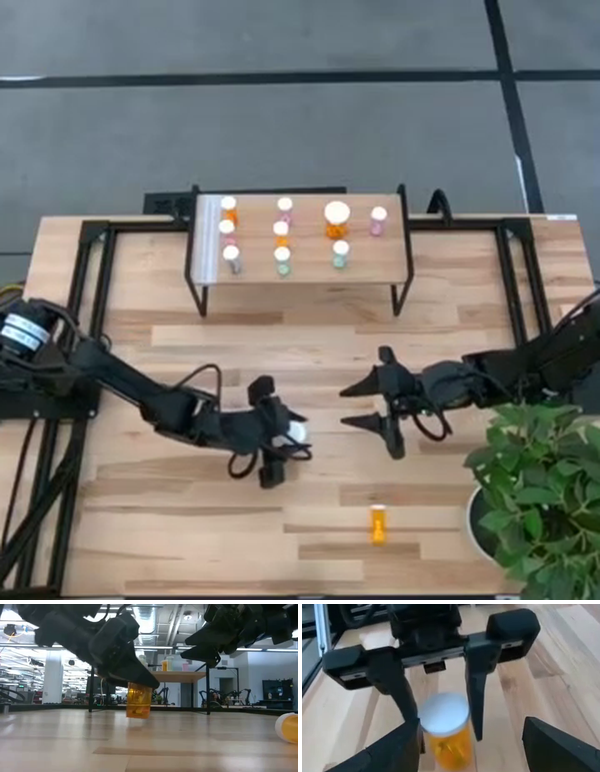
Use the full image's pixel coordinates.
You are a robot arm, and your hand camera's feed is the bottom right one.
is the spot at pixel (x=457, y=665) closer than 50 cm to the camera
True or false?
true

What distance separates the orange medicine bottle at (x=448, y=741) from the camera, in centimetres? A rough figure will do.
about 21 cm

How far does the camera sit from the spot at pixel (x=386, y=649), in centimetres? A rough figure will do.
about 21 cm

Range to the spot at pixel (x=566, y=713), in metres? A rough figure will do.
about 0.28 m

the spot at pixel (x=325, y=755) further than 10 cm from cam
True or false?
true

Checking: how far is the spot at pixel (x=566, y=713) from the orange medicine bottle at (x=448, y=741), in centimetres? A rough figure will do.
about 15 cm

